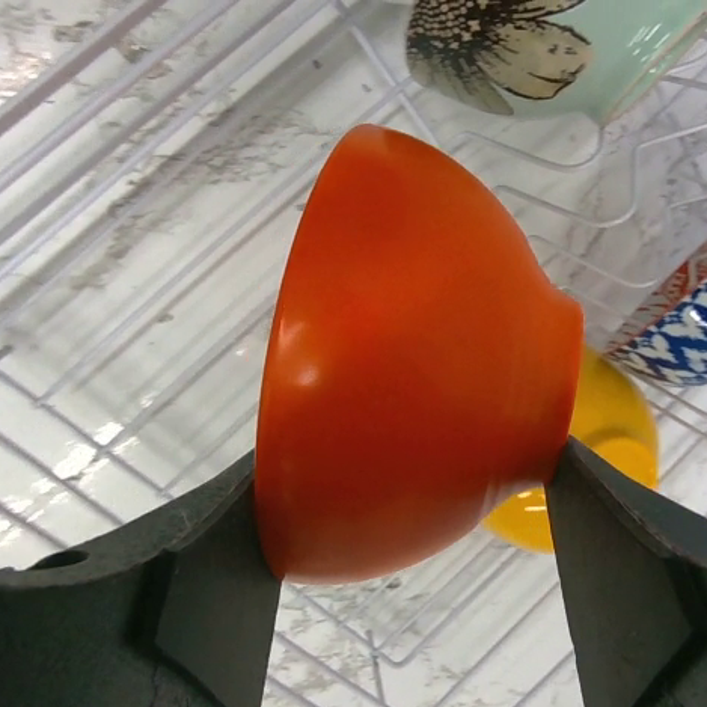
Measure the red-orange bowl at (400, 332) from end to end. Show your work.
Real size ≈ 8.5 cm
Edges: (383, 575), (459, 166)
Size in the image = √((459 - 383)² + (575 - 166)²) = 416 px
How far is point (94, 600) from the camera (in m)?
0.058
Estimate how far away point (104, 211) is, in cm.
23.7
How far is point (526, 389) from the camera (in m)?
0.118
